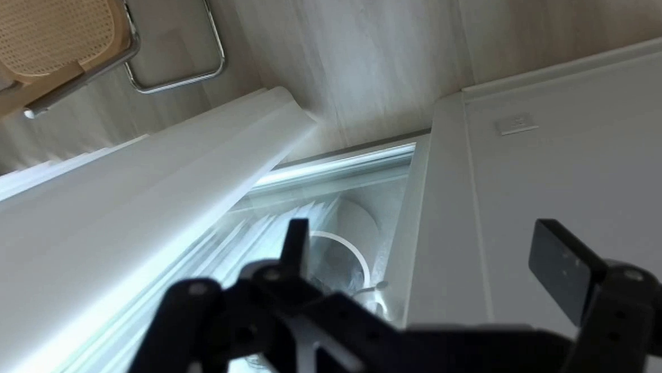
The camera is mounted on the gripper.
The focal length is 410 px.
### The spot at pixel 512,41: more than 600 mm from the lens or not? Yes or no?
Yes

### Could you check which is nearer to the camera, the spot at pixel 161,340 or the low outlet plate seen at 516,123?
spot at pixel 161,340

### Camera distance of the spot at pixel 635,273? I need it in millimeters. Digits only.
113

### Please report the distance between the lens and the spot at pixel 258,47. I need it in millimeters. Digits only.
1428

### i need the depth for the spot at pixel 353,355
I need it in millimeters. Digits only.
80

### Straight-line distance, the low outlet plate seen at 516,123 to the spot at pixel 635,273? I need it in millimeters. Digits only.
831

